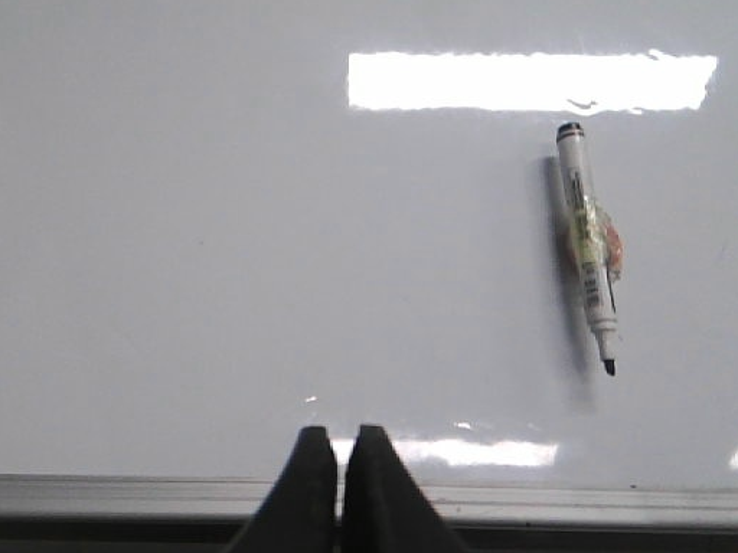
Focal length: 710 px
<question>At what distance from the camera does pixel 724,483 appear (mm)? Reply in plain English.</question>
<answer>Its depth is about 369 mm.</answer>
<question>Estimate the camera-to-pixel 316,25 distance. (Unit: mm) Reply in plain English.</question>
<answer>Roughly 421 mm from the viewpoint.</answer>
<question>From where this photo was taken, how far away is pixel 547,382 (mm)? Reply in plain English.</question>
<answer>Its depth is about 372 mm.</answer>
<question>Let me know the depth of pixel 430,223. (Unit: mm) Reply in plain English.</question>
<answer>Around 390 mm.</answer>
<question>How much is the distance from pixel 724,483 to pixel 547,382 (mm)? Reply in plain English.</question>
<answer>Estimated: 100 mm.</answer>
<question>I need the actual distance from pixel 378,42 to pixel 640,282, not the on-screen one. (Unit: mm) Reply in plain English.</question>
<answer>203 mm or so.</answer>
